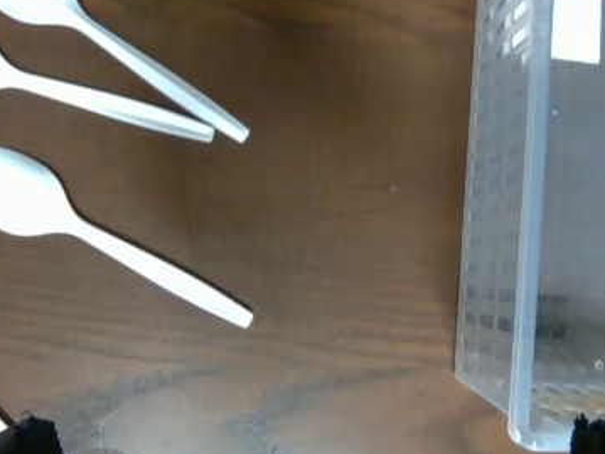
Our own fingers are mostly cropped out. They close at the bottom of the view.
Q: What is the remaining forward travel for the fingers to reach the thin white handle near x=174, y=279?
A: 7.0 in from the fingertips.
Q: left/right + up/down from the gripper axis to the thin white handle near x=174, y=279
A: Move 2.8 in left and 2.5 in down.
